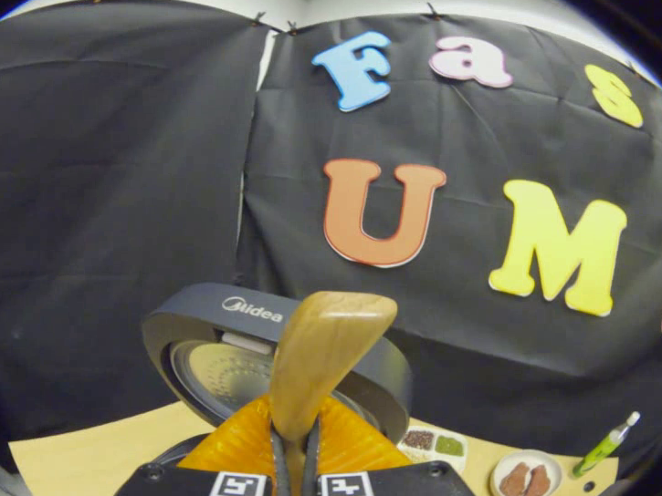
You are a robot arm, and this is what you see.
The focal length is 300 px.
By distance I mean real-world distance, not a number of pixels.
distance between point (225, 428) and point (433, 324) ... 66.4 centimeters.
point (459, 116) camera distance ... 64.0 centimeters.
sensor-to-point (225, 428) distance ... 8.9 centimeters.
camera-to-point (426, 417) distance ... 64.7 centimeters.
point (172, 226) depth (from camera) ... 73.9 centimeters.
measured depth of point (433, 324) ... 66.9 centimeters.
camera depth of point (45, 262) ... 58.3 centimeters.
